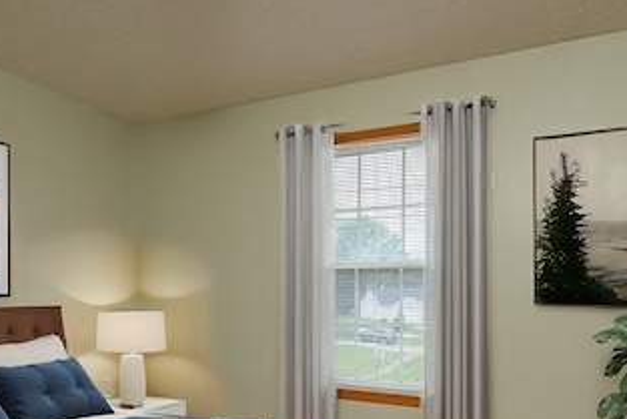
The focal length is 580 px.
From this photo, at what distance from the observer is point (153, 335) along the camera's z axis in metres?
3.83

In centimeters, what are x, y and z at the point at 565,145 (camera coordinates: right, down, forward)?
(138, -33, 339)

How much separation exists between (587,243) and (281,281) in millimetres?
1852

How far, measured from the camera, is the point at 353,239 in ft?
12.9

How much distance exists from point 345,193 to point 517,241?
1.16 meters

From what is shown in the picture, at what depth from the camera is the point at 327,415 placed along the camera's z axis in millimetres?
3679

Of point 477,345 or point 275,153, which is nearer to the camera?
point 477,345

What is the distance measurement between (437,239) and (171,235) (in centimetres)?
205

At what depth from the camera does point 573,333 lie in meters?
3.22

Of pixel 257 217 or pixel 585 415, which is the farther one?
pixel 257 217

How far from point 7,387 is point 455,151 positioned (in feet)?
9.09

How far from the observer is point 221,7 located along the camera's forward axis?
294cm

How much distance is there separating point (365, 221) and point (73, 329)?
216 centimetres

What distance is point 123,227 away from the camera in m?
4.44

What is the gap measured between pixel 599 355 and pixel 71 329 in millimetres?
3307

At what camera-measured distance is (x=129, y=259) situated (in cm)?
446

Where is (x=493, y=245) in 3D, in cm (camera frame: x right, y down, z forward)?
(105, 23, 349)

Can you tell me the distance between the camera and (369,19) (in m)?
3.11

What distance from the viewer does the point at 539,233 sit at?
337cm

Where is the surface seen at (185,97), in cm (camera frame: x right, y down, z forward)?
(-90, -75, 413)
